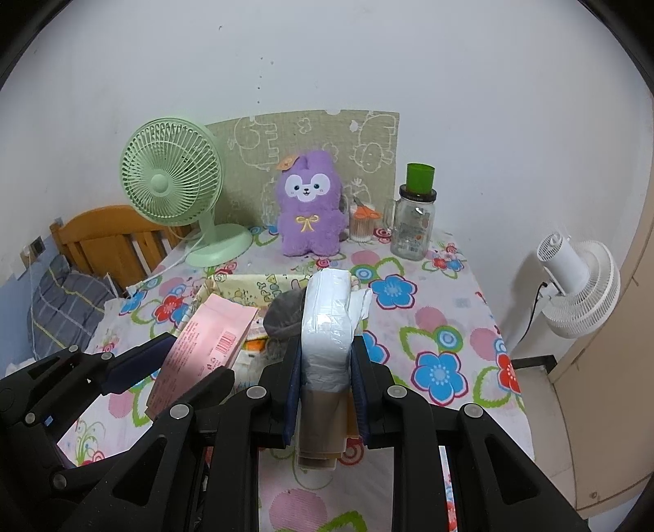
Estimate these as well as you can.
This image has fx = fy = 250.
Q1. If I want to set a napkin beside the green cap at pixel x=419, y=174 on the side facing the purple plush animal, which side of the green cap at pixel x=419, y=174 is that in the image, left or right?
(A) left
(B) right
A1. (A) left

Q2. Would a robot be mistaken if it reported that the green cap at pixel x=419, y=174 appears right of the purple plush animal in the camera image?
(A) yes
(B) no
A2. (B) no

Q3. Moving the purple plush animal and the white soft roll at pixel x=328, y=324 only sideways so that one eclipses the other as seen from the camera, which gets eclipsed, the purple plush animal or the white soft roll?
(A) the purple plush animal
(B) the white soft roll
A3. (A) the purple plush animal

